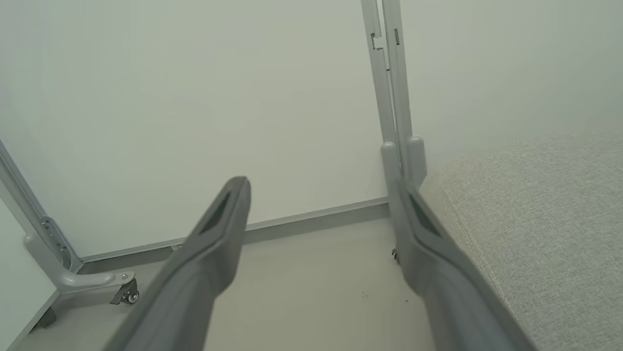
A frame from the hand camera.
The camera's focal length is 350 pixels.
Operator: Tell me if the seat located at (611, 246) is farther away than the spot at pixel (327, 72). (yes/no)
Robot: No.
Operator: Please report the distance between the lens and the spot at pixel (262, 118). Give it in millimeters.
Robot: It's 845 mm away.
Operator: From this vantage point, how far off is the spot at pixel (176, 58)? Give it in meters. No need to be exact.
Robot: It's about 0.78 m away.
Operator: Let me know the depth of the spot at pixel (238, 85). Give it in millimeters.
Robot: Estimated at 808 mm.
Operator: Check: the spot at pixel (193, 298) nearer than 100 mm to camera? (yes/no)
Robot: Yes.
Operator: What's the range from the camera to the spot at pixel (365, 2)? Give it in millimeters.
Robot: 732 mm, roughly.
